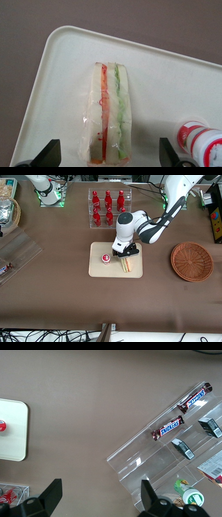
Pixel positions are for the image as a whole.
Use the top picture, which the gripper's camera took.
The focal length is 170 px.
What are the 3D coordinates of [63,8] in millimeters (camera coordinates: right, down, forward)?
(-77, -123, 276)

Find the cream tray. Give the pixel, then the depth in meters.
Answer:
[64, 55], 0.270 meters

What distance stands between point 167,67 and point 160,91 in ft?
0.130

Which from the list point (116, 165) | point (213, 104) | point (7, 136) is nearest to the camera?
point (116, 165)

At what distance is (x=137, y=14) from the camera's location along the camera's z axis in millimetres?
266

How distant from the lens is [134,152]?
258 mm

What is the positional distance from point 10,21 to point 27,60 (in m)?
0.071

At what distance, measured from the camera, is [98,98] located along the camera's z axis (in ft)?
0.612

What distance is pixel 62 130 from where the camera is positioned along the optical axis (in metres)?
0.267

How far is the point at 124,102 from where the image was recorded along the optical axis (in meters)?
0.196

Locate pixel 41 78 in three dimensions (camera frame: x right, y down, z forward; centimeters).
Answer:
(-10.9, -0.8, 26.8)

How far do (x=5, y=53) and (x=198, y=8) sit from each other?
0.322 m

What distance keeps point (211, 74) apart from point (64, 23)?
24.9cm

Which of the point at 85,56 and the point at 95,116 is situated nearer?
the point at 95,116

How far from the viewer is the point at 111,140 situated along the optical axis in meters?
0.167

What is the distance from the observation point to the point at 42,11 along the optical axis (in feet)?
0.912

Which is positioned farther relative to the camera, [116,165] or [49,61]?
[49,61]

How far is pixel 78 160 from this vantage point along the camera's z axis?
0.865 feet

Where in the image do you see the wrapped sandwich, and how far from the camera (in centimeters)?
(107, 119), 17.4 centimeters

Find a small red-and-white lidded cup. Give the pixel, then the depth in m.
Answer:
(215, 150), 0.170 m
